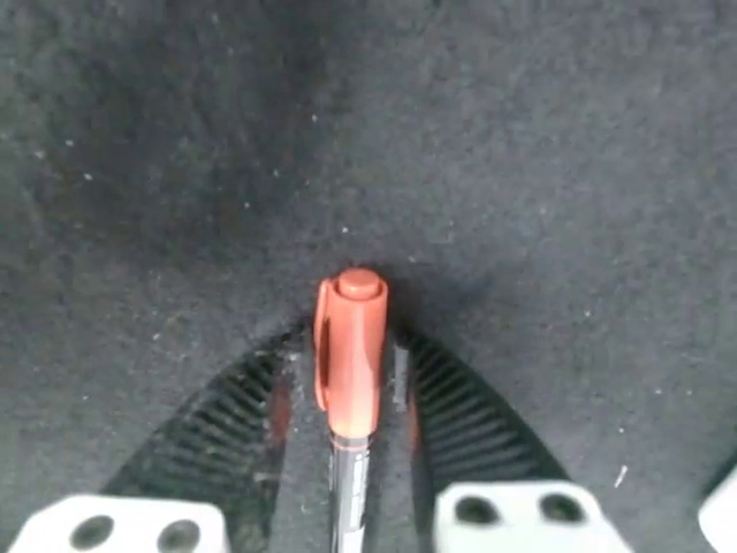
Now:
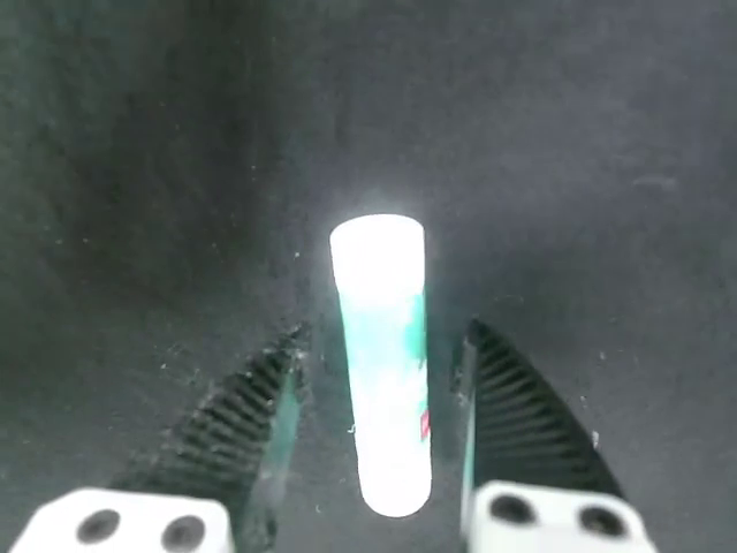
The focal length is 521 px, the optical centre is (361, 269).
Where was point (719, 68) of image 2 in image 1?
out of view
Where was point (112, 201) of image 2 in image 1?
[128, 130]
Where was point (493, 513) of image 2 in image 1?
on the gripper
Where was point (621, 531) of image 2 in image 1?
on the gripper
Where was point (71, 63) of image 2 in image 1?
out of view
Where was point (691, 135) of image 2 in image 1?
out of view
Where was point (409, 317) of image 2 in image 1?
moved
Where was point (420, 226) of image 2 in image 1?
moved
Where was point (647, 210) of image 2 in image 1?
out of view
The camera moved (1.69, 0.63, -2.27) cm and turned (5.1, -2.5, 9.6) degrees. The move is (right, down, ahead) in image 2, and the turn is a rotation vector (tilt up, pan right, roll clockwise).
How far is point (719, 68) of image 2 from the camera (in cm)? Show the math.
Match in image 1: out of view, so can't triangulate
Depth: about 10.7 cm
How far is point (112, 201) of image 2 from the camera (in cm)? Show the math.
Match in image 1: (128, 130)
Lens distortion: small
With the camera's turn undone = (128, 130) rotated by (-5.1, 2.5, -9.6) degrees = (143, 218)
Shift in x = 143 - 112 = 31 px
Pixels from centre = 143 - 361 = -218 px
Depth = (focal length * move right - pixels from centre * move ahead) / shift = (521 * 1.69 - (-218) * (-2.27)) / 31 = (880.49 - 494.86) / 31 = 385.63 / 31 = 12.4 cm
